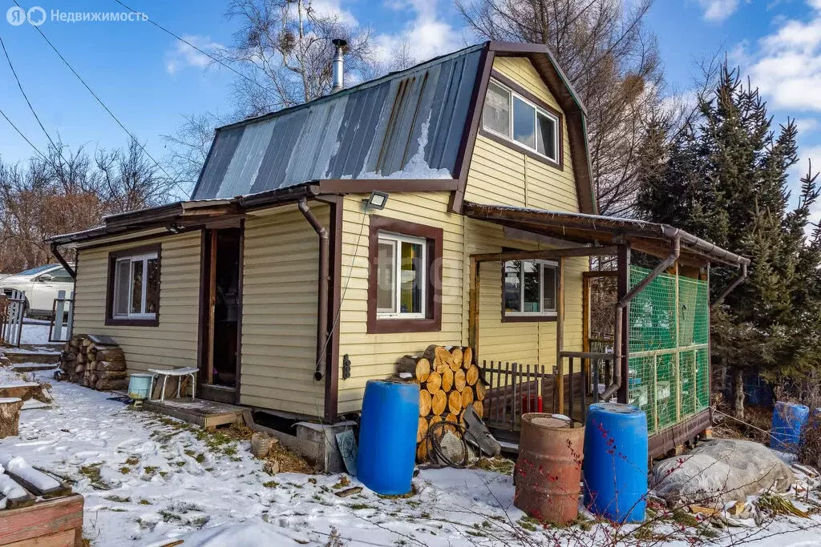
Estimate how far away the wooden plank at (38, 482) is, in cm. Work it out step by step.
Edges: (7, 468), (62, 495)
Real size: about 32.6 cm
Size in the image = sqrt((62 - 7)^2 + (495 - 468)^2) = 61 px
Focal length: about 560 px
Depth = focal length * real size / size in the image = 560 * 32.6 / 61 = 299.3 cm
